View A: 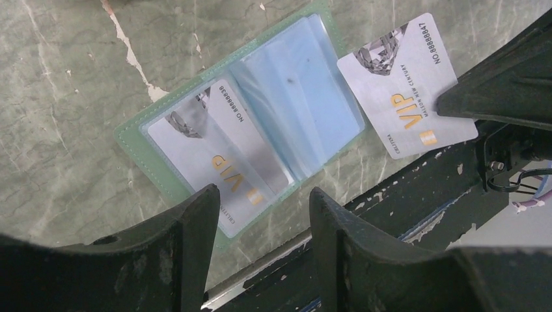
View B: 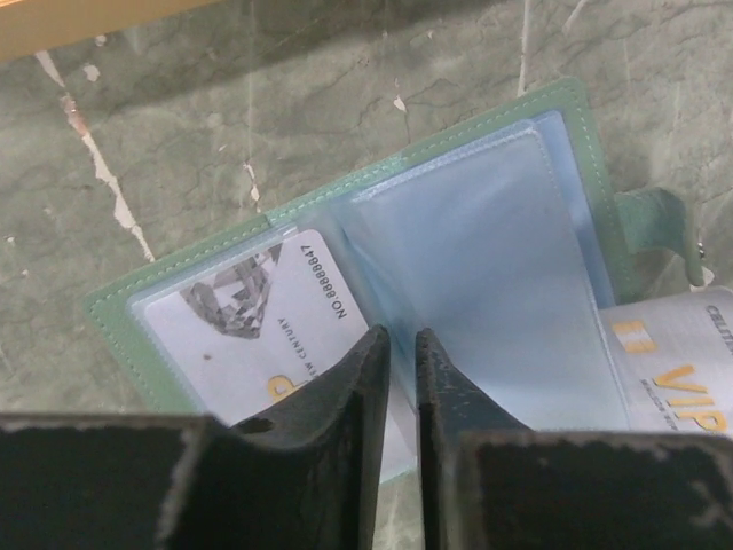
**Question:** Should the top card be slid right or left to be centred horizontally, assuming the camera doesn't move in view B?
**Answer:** Right.

